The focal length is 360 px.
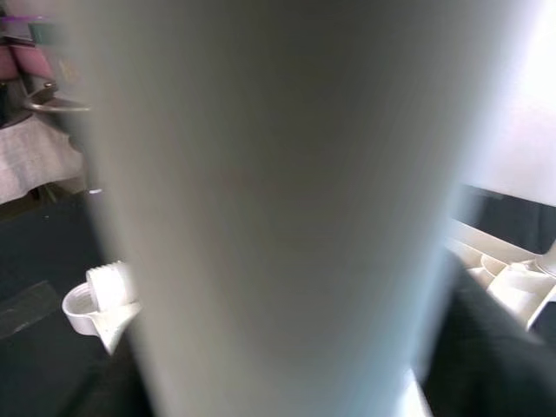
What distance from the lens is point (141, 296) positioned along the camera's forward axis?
0.074m

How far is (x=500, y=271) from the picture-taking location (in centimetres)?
44.7

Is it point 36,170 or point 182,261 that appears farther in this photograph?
point 36,170

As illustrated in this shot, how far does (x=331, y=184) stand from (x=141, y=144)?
3.3 cm

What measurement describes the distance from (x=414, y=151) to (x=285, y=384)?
0.166 feet

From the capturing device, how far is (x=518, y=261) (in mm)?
463

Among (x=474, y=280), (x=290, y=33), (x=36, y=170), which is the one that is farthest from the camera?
(x=36, y=170)

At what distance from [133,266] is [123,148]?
2.5 centimetres

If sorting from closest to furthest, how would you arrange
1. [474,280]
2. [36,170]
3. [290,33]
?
[290,33]
[474,280]
[36,170]

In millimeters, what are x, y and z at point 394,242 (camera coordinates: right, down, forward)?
(19, 6, 61)

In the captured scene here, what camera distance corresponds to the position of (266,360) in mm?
68

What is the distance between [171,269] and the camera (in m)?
0.068

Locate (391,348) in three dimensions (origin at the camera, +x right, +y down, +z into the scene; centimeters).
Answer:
(2.2, 2.8, 7.0)

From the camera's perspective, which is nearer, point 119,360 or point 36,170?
point 119,360

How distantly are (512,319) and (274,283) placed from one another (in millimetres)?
47

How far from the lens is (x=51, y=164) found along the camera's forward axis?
0.910 m

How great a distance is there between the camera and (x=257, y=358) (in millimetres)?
68

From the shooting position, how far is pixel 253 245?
61mm

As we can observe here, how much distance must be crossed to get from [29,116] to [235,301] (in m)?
1.026

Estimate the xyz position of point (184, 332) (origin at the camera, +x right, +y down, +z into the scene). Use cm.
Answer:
(-1.9, 2.4, 7.0)

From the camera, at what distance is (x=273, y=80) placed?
0.052m

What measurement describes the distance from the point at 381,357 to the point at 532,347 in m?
0.026

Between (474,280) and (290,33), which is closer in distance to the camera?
(290,33)
